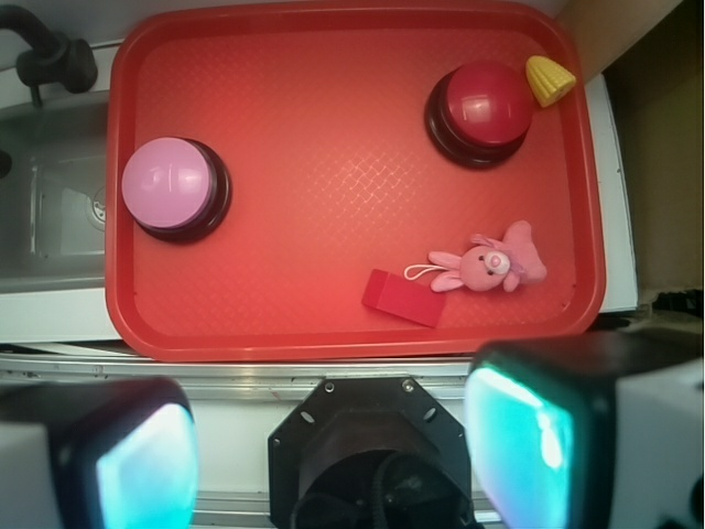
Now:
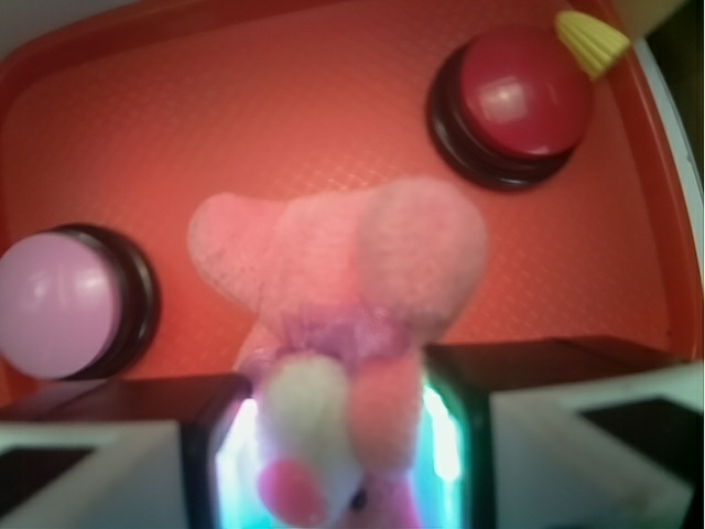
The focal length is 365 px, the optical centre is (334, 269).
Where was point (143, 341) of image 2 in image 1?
[216, 222]
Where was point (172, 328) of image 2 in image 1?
[235, 219]
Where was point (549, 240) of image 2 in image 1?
[494, 207]
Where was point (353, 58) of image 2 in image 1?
[384, 66]
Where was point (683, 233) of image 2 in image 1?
[593, 218]
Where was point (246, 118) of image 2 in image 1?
[307, 93]
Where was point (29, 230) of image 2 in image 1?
[148, 139]
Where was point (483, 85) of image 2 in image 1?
[464, 97]
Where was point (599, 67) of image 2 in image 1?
[548, 97]
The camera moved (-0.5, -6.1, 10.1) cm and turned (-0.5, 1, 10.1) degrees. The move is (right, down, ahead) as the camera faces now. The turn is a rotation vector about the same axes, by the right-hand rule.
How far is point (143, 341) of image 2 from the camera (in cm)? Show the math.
Match in image 1: (216, 222)
Lens distortion: small
Corrected for the turn = (216, 222) rotated by (0.5, -1, -10.1) degrees = (202, 241)
Shift in y = 241 - 341 = -100 px
Pixels from centre = 241 - 269 = -28 px
Depth = (focal length · move down - pixels from centre · move ahead) / shift = (365 · (-6.1) - (-28) · 10.1) / (-100) = (-2226.5 - (-282.8)) / (-100) = -1943.7 / (-100) = 19.4 cm
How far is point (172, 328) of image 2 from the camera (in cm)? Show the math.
Match in image 1: (235, 219)
Lens distortion: small
Corrected for the turn = (235, 219) rotated by (0.5, -1, -10.1) degrees = (220, 234)
Shift in y = 234 - 328 = -94 px
Pixels from centre = 234 - 269 = -35 px
Depth = (focal length · move down - pixels from centre · move ahead) / shift = (365 · (-6.1) - (-35) · 10.1) / (-94) = (-2226.5 - (-353.5)) / (-94) = -1873 / (-94) = 19.9 cm
